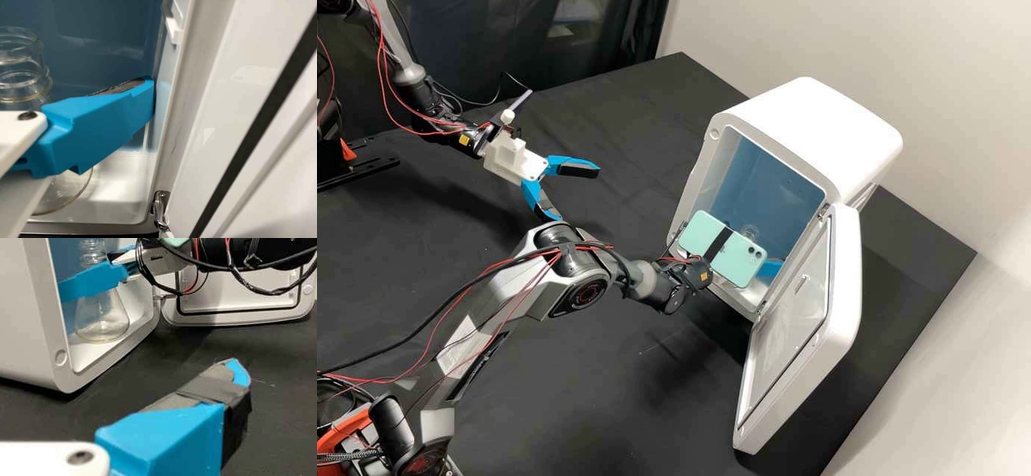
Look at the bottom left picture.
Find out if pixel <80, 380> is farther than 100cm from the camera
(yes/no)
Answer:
No
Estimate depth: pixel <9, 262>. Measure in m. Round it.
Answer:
0.35m
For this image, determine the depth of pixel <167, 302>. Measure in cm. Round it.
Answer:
57cm
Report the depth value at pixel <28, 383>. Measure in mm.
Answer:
432mm
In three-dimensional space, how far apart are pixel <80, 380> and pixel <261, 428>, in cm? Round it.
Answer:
21cm
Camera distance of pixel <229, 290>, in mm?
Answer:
570mm
